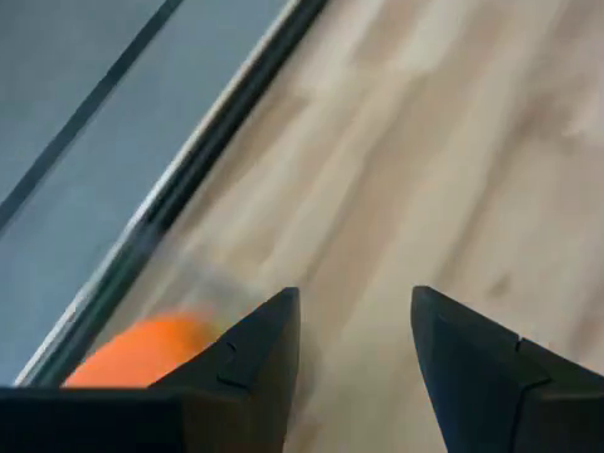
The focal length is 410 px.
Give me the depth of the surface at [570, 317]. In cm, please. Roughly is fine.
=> I'd estimate 30 centimetres.
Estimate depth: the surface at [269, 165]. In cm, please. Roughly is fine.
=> 39 centimetres, roughly.
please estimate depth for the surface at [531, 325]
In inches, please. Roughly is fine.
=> I'd estimate 12 inches.
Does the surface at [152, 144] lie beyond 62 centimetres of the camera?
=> Yes
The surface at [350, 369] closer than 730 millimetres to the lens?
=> Yes
